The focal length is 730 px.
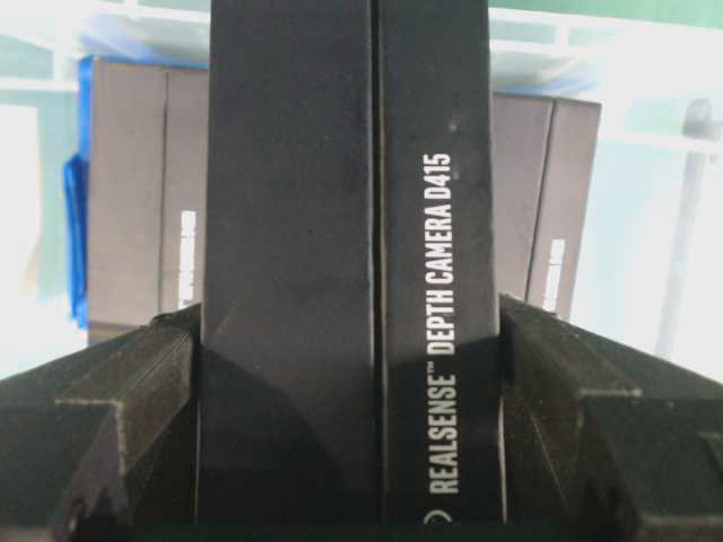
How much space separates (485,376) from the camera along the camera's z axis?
126mm

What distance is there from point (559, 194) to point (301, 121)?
8.23 inches

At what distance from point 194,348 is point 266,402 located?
0.021m

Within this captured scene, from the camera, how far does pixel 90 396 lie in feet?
0.344

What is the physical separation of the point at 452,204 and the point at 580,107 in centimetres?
20.3

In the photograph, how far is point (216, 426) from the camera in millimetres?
125

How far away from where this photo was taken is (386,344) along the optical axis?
0.416ft

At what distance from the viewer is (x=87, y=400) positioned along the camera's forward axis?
10.3cm

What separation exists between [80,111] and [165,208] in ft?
0.308

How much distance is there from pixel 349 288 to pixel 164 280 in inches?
8.09

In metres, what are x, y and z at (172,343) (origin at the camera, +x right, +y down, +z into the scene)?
(-0.033, 0.011, 0.130)

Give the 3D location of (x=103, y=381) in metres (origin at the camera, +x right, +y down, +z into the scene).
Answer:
(-0.038, 0.015, 0.109)

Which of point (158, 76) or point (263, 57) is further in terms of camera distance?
point (158, 76)

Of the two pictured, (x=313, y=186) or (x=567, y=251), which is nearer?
(x=313, y=186)

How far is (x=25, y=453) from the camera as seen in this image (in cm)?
8.9

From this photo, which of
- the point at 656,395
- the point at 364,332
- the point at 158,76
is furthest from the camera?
the point at 158,76

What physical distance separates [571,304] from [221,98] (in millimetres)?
231

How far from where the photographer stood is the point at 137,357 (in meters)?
0.121

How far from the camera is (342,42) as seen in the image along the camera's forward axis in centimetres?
13.0

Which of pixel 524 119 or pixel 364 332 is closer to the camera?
pixel 364 332

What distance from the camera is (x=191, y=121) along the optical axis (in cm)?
30.5

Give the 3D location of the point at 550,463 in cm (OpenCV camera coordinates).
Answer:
(2.8, 2.7, 10.8)

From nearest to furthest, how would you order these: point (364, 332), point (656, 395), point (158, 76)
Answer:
point (656, 395)
point (364, 332)
point (158, 76)
